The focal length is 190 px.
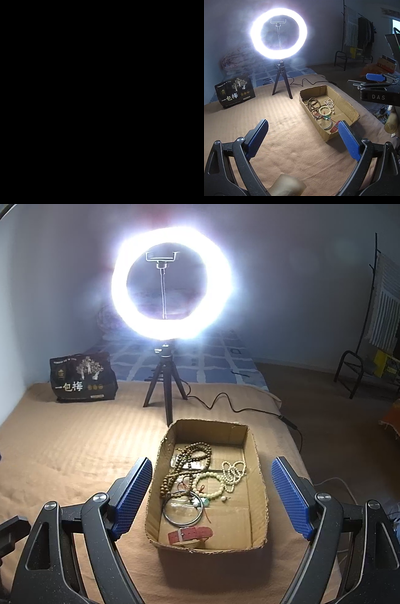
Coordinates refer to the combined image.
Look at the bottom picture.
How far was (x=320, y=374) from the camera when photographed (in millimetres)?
1717

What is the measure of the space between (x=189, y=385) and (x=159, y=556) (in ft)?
1.745

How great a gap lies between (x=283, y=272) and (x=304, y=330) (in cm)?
61.2

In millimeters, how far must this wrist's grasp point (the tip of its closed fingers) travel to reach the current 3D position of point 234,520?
225

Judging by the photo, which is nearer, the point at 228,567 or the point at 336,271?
the point at 228,567

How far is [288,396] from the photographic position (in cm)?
132.2

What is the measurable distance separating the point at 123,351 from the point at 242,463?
87.8 cm

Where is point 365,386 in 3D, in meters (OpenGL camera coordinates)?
(1.948, 0.228, -1.602)

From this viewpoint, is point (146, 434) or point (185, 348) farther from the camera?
point (185, 348)

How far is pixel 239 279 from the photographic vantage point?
138.2 cm

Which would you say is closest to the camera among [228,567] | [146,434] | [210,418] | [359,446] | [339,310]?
[228,567]

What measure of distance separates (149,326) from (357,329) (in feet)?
7.106

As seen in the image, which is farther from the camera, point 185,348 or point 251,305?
point 251,305

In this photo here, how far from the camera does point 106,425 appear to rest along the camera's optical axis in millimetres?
473

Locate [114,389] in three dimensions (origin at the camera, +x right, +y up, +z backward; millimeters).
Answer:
(-281, 50, -576)

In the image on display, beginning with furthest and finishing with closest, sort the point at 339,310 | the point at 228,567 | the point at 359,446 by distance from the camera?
the point at 339,310 → the point at 359,446 → the point at 228,567

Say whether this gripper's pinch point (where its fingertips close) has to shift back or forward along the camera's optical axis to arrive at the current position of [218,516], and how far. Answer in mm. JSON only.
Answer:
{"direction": "forward", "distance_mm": 157}

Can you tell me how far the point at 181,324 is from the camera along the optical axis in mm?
390

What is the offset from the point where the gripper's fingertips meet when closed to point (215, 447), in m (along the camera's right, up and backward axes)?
(0.025, -0.059, -0.291)

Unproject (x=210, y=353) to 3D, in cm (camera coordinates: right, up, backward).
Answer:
(5.1, 27.0, -98.6)

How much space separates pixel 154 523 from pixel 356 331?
2339 millimetres

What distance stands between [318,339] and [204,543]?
6.544 ft

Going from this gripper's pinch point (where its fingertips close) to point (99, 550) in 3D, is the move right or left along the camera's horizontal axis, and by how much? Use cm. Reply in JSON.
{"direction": "left", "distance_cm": 4.6}

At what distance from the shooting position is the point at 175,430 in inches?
16.29

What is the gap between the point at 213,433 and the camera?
0.420 metres

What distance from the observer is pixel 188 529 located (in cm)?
21.7

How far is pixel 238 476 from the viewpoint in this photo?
35.4cm
